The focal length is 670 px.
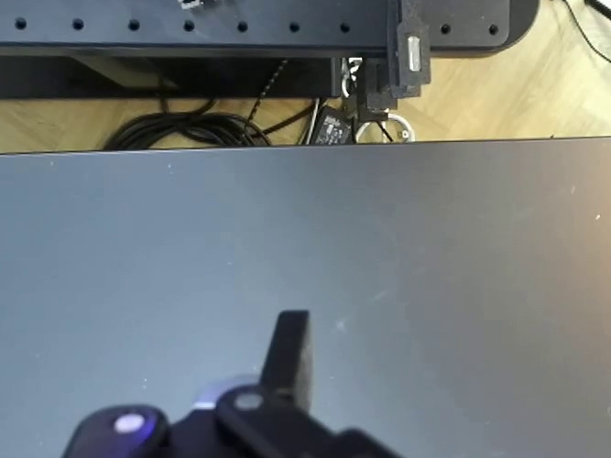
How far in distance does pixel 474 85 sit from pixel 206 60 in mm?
476

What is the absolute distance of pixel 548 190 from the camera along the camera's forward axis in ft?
1.494

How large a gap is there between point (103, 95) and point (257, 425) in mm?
1166

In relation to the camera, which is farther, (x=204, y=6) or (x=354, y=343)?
(x=354, y=343)

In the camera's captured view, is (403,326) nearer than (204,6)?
No

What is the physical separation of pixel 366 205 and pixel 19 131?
3.071 feet

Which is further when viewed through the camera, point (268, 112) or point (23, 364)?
point (268, 112)

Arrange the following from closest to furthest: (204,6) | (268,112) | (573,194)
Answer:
(204,6), (573,194), (268,112)

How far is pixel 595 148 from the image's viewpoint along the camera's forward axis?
1.490ft

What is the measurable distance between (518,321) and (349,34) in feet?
0.749

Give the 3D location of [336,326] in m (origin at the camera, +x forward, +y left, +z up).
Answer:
(0.456, -0.022, -0.067)

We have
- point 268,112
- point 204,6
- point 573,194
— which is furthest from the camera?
point 268,112

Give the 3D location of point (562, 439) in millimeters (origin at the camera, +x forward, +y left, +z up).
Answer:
(472, -189, -155)

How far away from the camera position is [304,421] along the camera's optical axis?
4.20 inches

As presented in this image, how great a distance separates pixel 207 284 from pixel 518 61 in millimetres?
949

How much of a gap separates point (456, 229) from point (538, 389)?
0.133m

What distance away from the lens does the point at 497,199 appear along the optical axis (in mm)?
454

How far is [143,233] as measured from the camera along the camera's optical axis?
1.460 ft

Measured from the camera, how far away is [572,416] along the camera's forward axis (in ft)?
1.546

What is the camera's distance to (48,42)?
42.8cm

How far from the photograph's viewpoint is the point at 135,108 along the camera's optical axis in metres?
1.216

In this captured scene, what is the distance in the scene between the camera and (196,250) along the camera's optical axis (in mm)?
448

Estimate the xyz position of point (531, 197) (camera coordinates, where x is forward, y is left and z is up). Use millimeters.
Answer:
(455, -157, 22)
